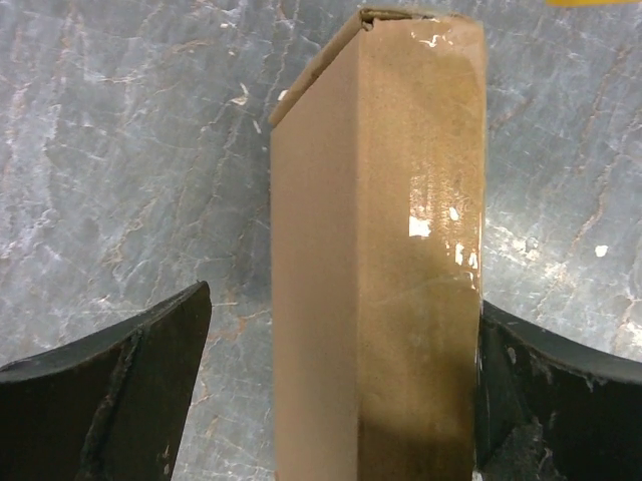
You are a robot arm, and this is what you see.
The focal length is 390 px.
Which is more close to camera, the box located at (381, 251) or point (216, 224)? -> The box located at (381, 251), I think.
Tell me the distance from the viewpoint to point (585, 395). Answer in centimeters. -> 6.4 centimeters, roughly.
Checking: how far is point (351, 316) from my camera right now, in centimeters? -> I'd estimate 10.0 centimeters.
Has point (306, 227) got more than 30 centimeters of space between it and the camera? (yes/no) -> No
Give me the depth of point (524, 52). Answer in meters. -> About 0.218 meters from the camera.
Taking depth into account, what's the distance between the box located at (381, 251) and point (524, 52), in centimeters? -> roughly 19.0 centimeters
